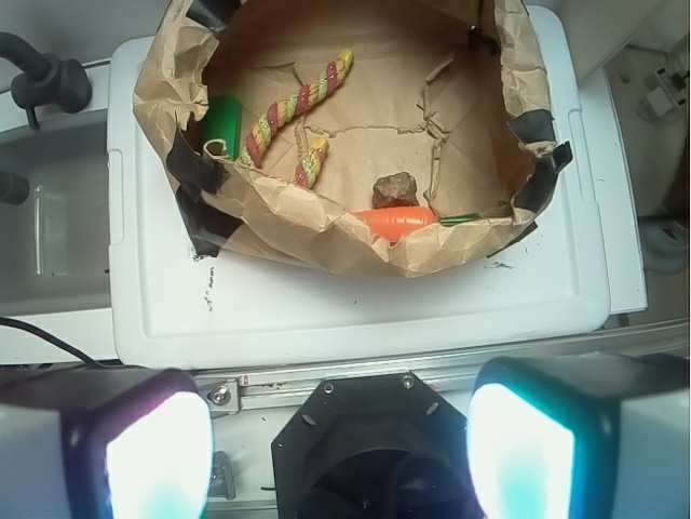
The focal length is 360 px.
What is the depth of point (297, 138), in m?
0.30
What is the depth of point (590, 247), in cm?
28.5
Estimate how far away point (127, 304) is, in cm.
29.7
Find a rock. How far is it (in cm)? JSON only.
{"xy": [394, 189], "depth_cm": 27.1}
